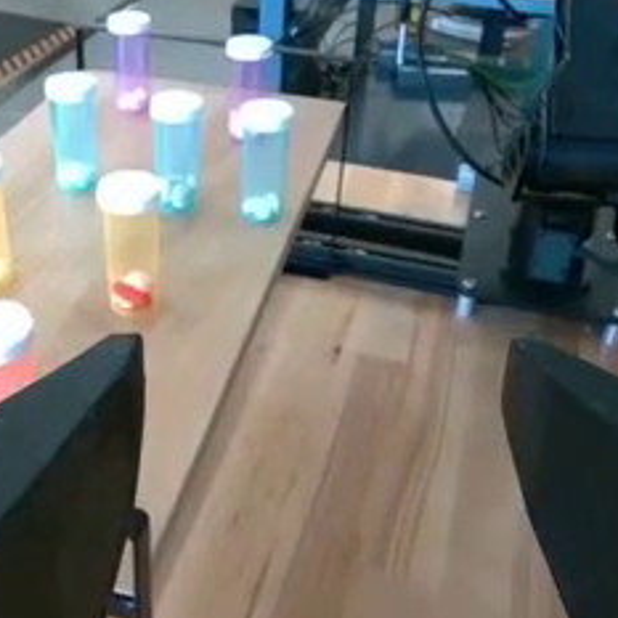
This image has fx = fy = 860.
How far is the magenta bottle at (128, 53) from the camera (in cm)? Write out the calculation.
True size ≈ 6.9 cm
Opposite edges: (128, 9), (128, 112)
Size in the image = 112 − 9 = 103 px
Distance = focal length × true size / size in the image = 860 × 6.9 / 103 = 57.6 cm
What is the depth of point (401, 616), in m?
0.43
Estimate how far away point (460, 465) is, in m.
0.51
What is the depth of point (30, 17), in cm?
375.8
